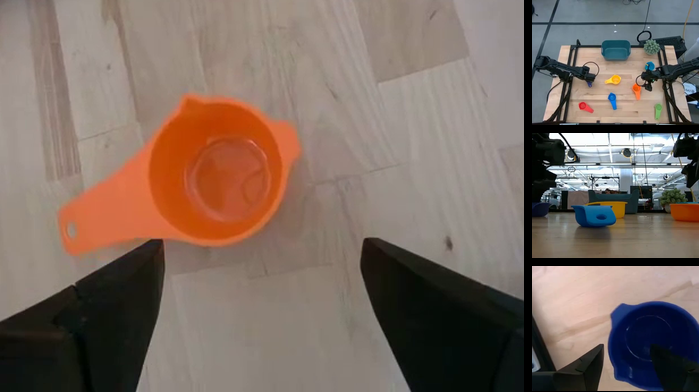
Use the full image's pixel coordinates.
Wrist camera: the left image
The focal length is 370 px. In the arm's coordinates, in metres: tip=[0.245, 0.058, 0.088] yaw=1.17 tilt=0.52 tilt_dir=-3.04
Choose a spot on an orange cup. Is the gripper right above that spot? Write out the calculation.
Orange cup: at (215, 188)
Going straight down, the gripper lands at: (294, 238)
Error right in the image ~ -0.045 m
Error up in the image ~ 0.029 m
Image right, in the arm's axes = (cos(yaw), sin(yaw)) = (cos(1.17), sin(1.17)) = (0.390, 0.921)
Image up, in the arm's axes = (-sin(yaw), cos(yaw)) = (-0.921, 0.390)
Move = error right * image right + error up * image up = -0.045 * (0.390, 0.921) + 0.029 * (-0.921, 0.390) = (-0.044, -0.030) m
New position = tip + move = (0.245, 0.058) + (-0.044, -0.030) = (0.201, 0.028) m
Distance to move = sqrt((-0.044)**2 + (-0.030)**2) = 0.053 m
Lined up (within 0.02 m)? 0.053 >= 0.02, so no
